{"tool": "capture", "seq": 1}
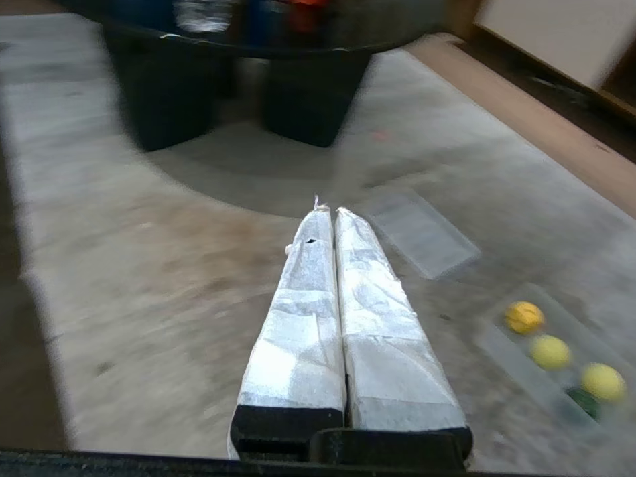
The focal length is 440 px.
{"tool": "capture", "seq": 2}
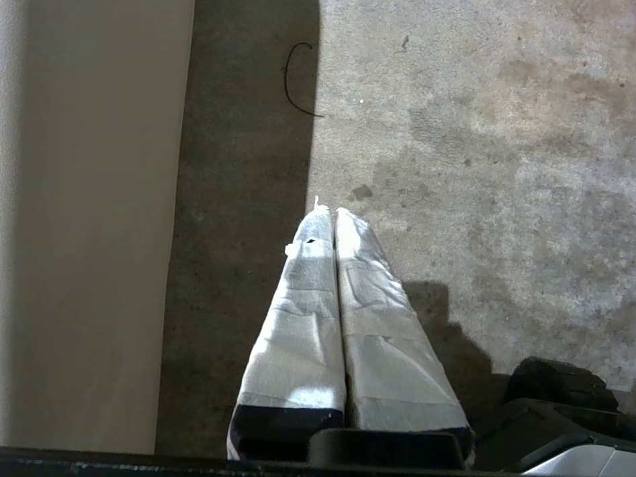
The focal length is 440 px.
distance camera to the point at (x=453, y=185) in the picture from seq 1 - 4 ft.
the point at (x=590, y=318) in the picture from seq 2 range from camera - 2 ft.
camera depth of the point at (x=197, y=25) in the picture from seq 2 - 2 ft.
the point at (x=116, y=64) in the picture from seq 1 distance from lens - 3 ft.
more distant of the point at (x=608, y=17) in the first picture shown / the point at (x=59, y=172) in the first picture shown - The point at (x=608, y=17) in the first picture shown.
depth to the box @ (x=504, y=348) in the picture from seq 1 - 3 ft.
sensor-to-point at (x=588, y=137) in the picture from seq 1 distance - 6 ft.
